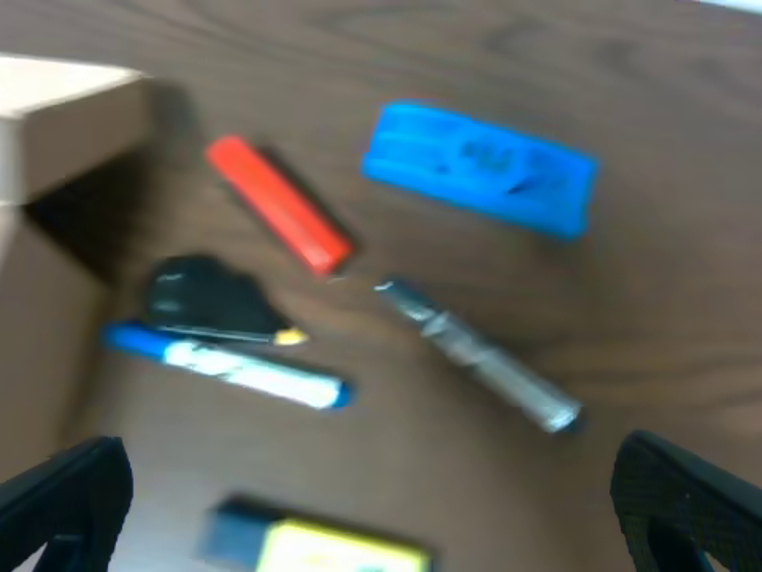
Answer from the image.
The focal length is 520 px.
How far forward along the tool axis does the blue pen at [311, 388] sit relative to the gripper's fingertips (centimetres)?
About 16.0 centimetres along the axis.
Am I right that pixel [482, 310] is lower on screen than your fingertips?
No.
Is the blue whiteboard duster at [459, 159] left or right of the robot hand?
Going by the photo, right.
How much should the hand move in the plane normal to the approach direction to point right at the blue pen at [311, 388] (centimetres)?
Move 3.0 centimetres left and 9.8 centimetres down.
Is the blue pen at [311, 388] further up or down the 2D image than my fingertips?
The blue pen at [311, 388] is further up in the 2D image.
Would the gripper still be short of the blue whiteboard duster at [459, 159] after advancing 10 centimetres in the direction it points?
yes
